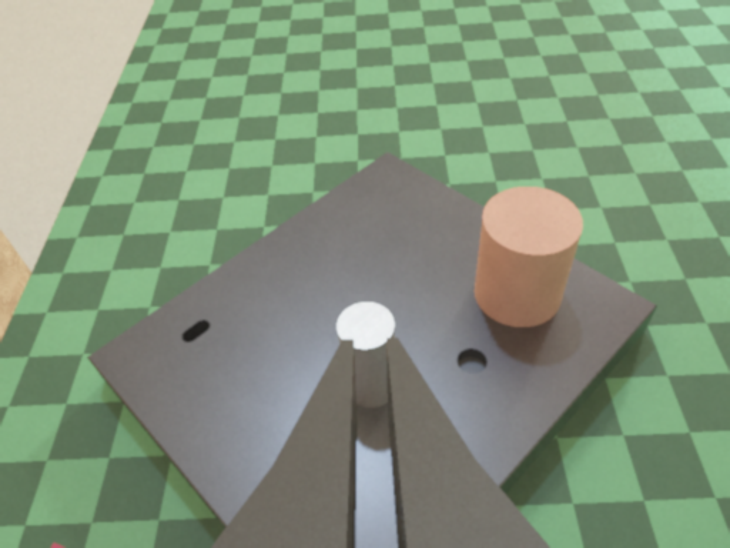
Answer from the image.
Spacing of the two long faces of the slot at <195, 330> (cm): 0.6
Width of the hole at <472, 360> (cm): 1.0
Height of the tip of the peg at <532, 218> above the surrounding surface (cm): 3.8
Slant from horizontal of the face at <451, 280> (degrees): 0
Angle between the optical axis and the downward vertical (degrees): 41
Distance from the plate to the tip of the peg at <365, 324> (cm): 3.4
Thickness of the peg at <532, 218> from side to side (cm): 3.2
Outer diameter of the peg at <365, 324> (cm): 1.7
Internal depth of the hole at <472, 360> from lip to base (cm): 0.5
